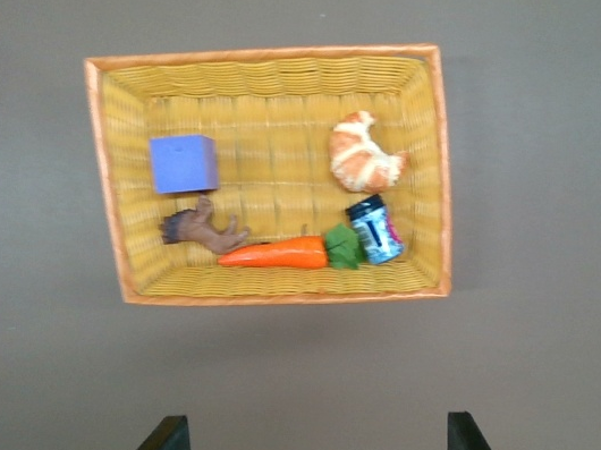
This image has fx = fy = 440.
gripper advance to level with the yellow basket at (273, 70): 0.361m
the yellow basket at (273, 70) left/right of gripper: left
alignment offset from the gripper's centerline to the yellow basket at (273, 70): left by 0.072m / up by 0.234m
